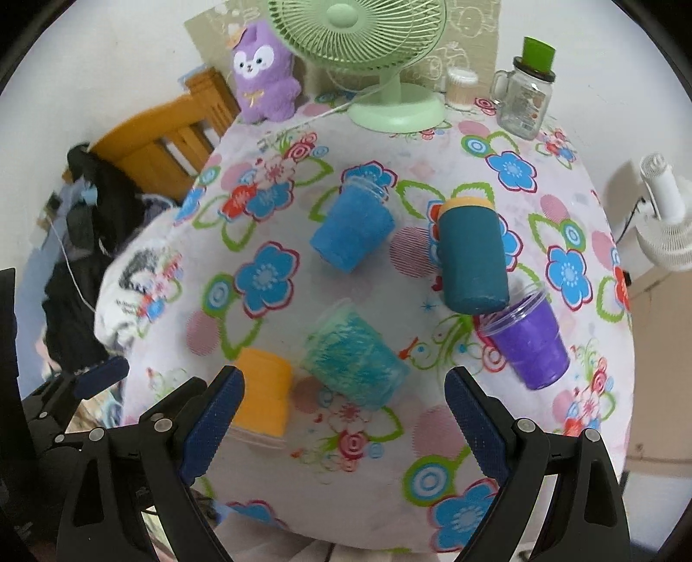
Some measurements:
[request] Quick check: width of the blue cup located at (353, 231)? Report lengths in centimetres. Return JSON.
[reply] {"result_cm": 7.8}
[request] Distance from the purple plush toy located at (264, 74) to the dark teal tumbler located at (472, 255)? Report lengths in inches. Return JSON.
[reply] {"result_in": 17.7}
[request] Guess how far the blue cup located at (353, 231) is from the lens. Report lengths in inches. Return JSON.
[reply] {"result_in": 9.5}
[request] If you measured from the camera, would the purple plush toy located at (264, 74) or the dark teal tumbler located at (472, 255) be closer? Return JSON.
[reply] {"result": "dark teal tumbler"}
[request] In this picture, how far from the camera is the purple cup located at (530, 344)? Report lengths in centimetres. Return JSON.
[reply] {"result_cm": 17.3}
